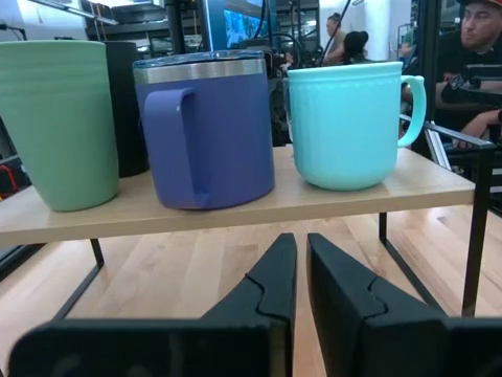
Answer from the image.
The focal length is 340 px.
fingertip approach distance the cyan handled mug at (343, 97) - 14.0 cm
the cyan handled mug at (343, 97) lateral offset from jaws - 3.9 cm right
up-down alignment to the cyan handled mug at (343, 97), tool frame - 3.7 cm up
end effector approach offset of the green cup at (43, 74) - 14.2 cm
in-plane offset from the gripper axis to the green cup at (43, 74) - 16.4 cm left / 5.2 cm up
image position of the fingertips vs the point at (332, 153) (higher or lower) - lower
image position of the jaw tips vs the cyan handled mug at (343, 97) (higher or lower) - lower
